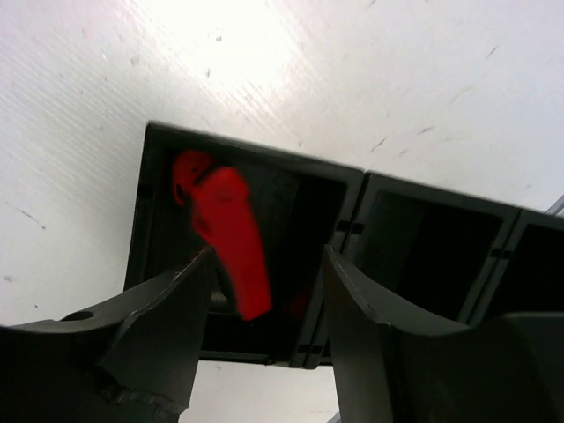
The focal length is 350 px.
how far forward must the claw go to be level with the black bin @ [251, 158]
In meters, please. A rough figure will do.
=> 0.06 m.
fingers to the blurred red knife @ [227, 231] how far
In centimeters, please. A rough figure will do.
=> 6 cm.
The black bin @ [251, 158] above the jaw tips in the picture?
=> Yes.
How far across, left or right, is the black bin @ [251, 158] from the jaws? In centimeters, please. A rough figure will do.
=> 1 cm to the left.
